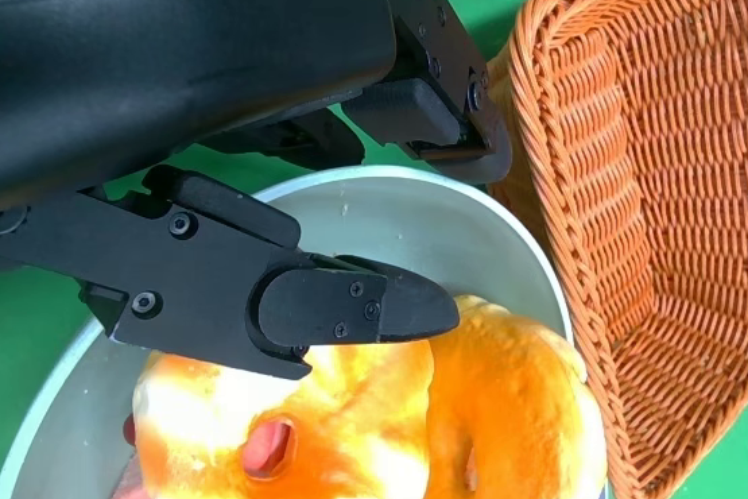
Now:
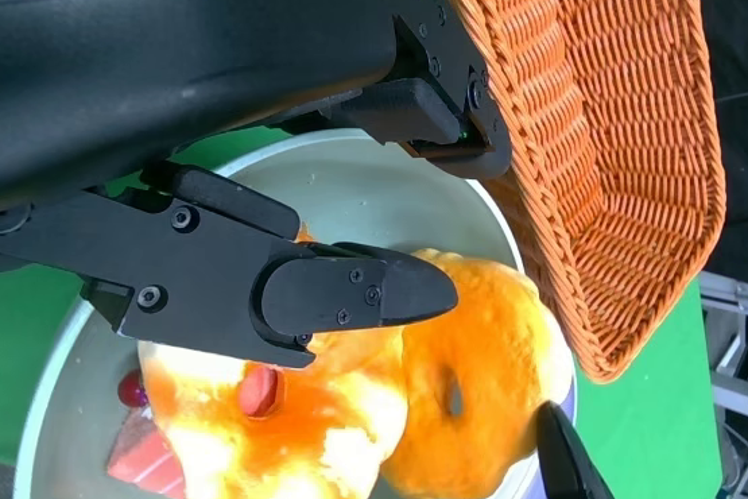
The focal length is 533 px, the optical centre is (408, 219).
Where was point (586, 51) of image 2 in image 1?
[650, 148]
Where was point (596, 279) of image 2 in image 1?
[639, 391]
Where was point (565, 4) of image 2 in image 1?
[631, 99]
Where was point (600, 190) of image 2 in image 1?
[651, 291]
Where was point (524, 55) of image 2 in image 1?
[583, 150]
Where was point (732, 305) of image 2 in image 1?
out of view
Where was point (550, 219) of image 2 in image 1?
[597, 344]
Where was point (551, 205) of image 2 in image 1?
[600, 331]
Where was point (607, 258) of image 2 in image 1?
[653, 367]
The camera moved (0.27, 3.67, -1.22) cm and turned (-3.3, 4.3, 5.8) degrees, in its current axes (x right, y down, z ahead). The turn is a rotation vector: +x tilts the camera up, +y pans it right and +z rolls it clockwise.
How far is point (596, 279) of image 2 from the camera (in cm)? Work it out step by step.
Same point in image 1: (639, 391)
Lens distortion: small
Without the rotation = (639, 391) rotated by (3.3, -4.3, -5.8) degrees = (604, 332)
Shift in y = 332 - 279 = 53 px
Pixels from centre = 332 - 219 = 113 px
Depth = (focal length · move down - pixels from centre · move ahead) / shift = (533 · 3.67 - 113 · (-1.22)) / 53 = (1956.11 - (-137.86)) / 53 = 2093.97 / 53 = 39.5 cm
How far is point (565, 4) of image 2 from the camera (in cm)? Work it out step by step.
Same point in image 1: (631, 99)
Lens distortion: small
Without the rotation = (631, 99) rotated by (3.3, -4.3, -5.8) degrees = (574, 50)
Shift in y = 50 - 4 = 46 px
Pixels from centre = 50 - 219 = -169 px
Depth = (focal length · move down - pixels from centre · move ahead) / shift = (533 · 3.67 - (-169) · (-1.22)) / 46 = (1956.11 - 206.18) / 46 = 1749.93 / 46 = 38.0 cm
